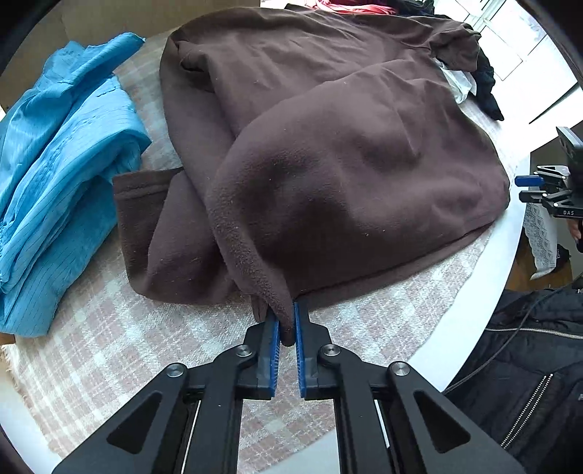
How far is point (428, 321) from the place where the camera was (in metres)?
0.17

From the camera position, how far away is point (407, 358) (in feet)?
0.52

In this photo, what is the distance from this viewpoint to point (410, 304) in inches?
6.71

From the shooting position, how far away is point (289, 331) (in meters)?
0.11

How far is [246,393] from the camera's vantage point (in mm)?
65

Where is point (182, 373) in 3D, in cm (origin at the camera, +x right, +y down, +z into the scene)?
(-3.7, 4.5, 6.3)

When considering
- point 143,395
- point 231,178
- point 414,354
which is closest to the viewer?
point 143,395

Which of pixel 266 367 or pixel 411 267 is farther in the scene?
pixel 411 267

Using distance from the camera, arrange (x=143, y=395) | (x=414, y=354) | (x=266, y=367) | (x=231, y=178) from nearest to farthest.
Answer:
(x=143, y=395), (x=266, y=367), (x=231, y=178), (x=414, y=354)

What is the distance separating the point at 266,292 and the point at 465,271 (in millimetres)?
218

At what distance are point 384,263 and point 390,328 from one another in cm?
5.5

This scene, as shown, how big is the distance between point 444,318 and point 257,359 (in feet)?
0.63

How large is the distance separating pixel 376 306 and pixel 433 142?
0.18m

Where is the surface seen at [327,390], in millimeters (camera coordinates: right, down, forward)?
(13, 49, 64)

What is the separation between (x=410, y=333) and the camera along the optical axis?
0.539ft

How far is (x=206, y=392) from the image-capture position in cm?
5.5

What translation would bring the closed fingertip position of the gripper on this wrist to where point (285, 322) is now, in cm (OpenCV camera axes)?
(-0.1, 0.4, -2.2)

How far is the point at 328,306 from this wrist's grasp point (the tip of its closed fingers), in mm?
46

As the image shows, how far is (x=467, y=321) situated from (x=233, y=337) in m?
0.23

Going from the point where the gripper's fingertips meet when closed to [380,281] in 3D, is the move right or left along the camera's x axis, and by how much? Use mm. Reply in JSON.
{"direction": "right", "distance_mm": 76}

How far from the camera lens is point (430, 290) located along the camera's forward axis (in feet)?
0.58

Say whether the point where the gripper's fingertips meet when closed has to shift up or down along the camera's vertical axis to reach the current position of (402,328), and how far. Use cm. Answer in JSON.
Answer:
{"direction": "down", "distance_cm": 3.5}

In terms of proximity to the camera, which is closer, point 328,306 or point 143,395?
point 143,395

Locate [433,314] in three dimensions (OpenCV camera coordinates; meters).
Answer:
(0.135, 0.063, 0.171)

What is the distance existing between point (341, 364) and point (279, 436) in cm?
13.1

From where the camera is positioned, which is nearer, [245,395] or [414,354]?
[245,395]

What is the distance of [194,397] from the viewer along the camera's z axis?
0.06m
